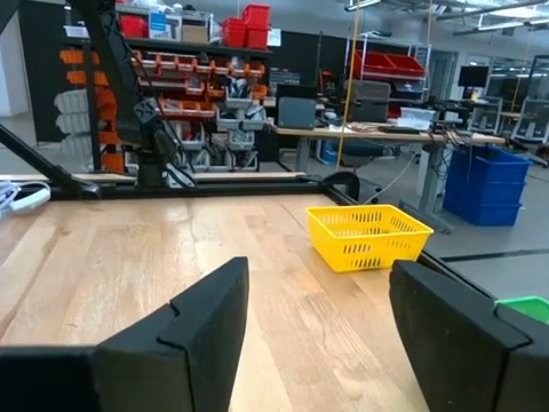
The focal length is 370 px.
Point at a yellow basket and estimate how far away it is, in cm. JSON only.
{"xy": [396, 236], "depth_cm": 48.3}
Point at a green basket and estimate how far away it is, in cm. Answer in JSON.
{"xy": [530, 304], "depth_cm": 34.4}
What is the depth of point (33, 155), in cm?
63.2
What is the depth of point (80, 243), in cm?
51.5
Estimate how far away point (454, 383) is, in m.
0.072
